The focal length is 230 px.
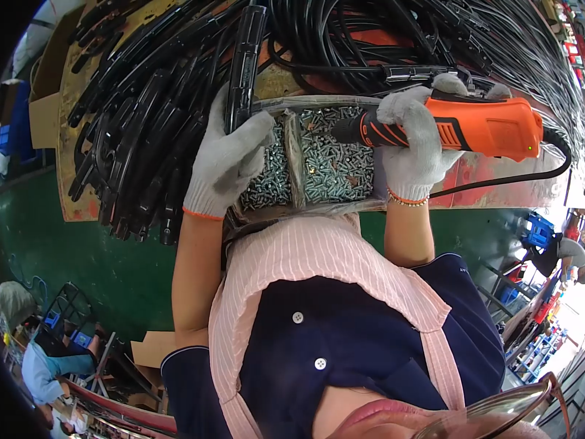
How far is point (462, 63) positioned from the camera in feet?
1.021

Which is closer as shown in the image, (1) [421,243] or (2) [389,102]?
(2) [389,102]

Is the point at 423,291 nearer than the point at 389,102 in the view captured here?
No

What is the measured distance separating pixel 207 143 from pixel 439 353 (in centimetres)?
31.1

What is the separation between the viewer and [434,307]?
180mm

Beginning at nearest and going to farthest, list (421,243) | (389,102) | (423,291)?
1. (389,102)
2. (423,291)
3. (421,243)

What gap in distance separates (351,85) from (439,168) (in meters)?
0.197

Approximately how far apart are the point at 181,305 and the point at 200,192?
0.157m

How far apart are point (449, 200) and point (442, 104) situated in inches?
15.43

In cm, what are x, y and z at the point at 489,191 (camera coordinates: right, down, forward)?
(54.8, -7.9, 44.9)

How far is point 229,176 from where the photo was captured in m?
0.235

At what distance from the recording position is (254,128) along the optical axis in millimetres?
211

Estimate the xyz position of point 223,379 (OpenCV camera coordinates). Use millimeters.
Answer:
(-64, 137, 153)

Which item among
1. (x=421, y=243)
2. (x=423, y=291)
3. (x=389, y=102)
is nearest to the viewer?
(x=389, y=102)

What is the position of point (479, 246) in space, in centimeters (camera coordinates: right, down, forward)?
(169.5, 26.3, 152.8)

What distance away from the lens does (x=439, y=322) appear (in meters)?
0.160

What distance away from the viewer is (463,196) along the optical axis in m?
0.435

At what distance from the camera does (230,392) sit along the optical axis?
142 mm

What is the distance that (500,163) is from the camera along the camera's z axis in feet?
1.370

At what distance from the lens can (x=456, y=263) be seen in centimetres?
27.3

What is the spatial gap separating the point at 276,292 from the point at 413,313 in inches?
5.16

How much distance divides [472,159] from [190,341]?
67.3cm
